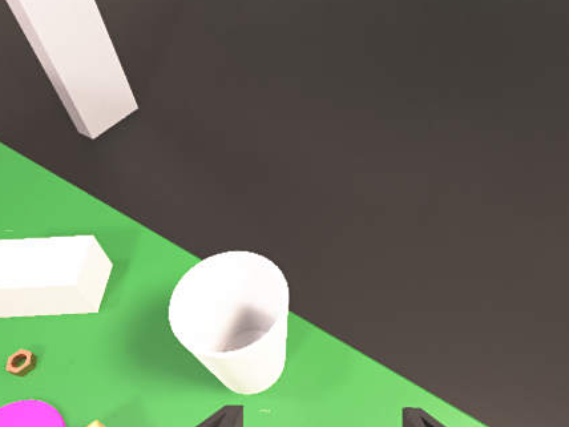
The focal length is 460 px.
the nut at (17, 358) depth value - 0.43 meters
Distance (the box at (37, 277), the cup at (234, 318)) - 0.18 meters
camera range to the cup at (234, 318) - 0.41 meters
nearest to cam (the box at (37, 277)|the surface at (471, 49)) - The box at (37, 277)
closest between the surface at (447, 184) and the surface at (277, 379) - The surface at (277, 379)
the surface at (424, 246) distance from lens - 1.33 meters
